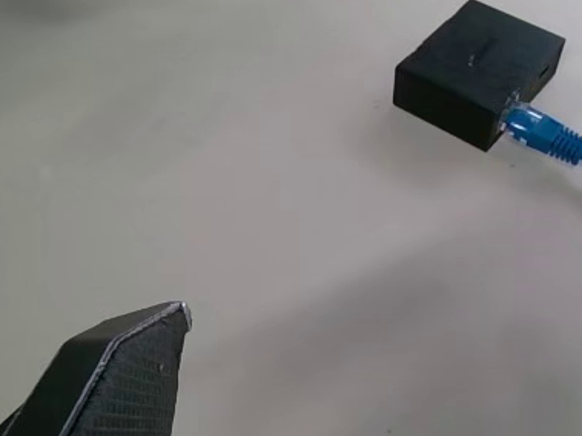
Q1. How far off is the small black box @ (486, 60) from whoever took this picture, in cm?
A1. 21.1 cm

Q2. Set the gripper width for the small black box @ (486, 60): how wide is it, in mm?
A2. 43 mm

